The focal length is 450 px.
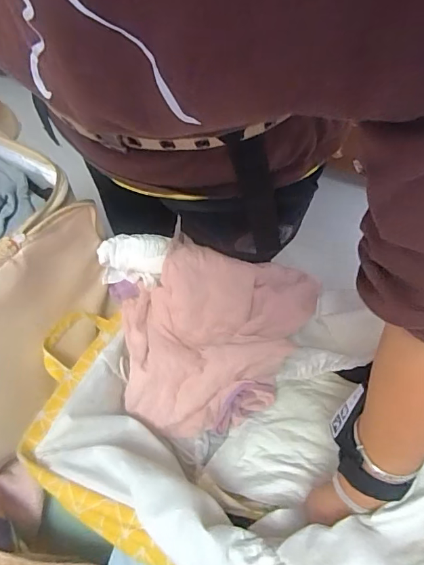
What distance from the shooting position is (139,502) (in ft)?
1.391

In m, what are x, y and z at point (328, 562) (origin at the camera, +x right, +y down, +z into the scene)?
(0.093, 0.220, 0.355)

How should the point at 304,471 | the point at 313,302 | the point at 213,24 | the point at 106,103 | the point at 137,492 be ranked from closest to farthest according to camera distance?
the point at 213,24
the point at 106,103
the point at 137,492
the point at 304,471
the point at 313,302

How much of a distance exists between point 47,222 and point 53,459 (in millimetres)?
255

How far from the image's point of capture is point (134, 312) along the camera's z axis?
0.628 meters

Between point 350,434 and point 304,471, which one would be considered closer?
point 350,434

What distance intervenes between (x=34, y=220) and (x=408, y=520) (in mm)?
456

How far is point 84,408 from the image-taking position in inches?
21.27

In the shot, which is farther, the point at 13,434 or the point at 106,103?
the point at 13,434

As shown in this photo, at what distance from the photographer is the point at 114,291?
664 mm

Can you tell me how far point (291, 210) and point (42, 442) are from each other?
0.380 metres

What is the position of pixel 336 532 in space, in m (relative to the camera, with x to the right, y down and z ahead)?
(0.104, 0.203, 0.367)

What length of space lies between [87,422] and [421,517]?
0.365m

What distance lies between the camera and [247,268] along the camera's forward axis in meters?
0.605

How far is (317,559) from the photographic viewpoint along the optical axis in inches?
14.29

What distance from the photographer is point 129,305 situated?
0.635 m

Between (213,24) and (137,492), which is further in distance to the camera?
(137,492)

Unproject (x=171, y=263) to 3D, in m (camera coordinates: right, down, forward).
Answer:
(-0.050, -0.026, 0.589)

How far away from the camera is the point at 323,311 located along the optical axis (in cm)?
58.9

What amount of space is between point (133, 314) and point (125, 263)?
71 mm

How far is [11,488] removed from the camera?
643mm

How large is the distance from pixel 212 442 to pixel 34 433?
21.8 cm

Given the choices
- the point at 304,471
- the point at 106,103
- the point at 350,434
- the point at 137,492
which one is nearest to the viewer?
the point at 106,103
